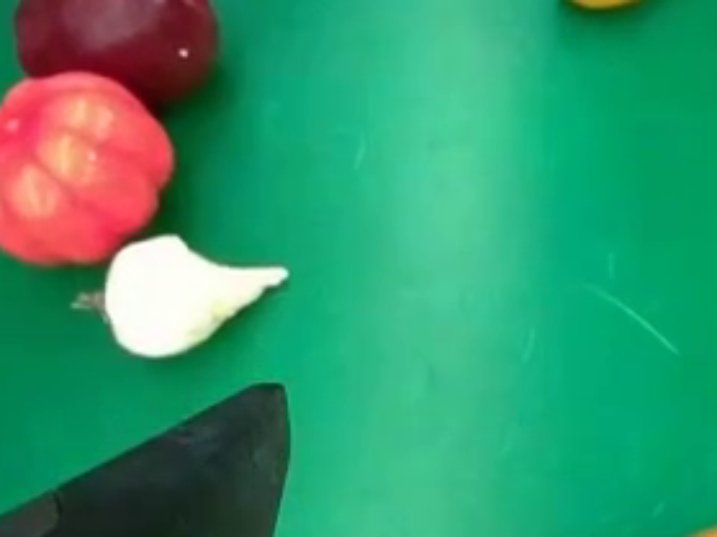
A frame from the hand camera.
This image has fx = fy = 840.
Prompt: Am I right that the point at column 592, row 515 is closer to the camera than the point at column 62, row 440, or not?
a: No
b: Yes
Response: b: Yes

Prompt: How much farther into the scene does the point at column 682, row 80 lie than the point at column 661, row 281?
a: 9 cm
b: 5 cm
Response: b: 5 cm

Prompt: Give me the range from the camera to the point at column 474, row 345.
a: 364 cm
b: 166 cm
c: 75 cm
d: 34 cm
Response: d: 34 cm

